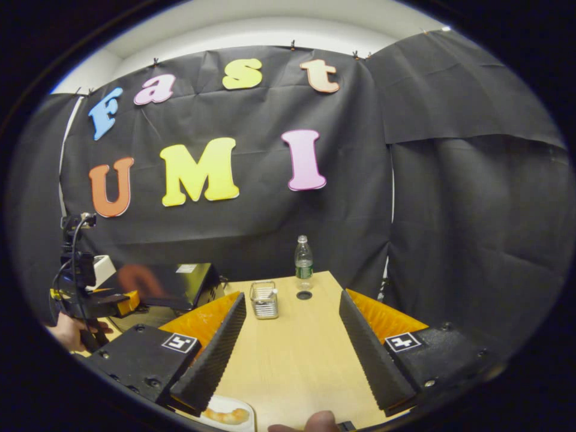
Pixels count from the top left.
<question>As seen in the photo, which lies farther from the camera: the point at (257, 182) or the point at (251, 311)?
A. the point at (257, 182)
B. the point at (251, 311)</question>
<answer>A</answer>
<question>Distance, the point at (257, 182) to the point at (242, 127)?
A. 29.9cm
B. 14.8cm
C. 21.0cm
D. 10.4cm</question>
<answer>A</answer>
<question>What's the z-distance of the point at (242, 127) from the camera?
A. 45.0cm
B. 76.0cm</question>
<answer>B</answer>
